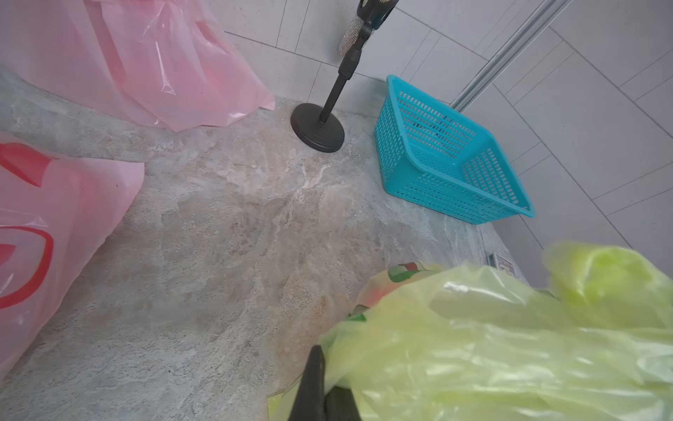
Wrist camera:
A string stretched from the surface at (334, 31) to the surface at (209, 366) would measure five hundred eighteen millimetres.
The surface at (410, 121) lies at a distance from the surface at (190, 232) of about five hundred twenty-seven millimetres.
The 3D distance between the surface at (171, 241) and the surface at (131, 301) comes to sixty-four millimetres.
In this image, the depth of the surface at (415, 112) is roughly five hundred fifty-seven millimetres.
The distance from the camera to the surface at (190, 232) comes out to two hundred seventy-one millimetres.
Relative to the camera, the surface at (410, 121) sits at a depth of five hundred seventy-five millimetres.
The distance from the camera to the surface at (334, 31) comes out to four hundred thirty-five millimetres.
Along the camera's viewing axis, the surface at (171, 241) is two hundred fifty-eight millimetres out.
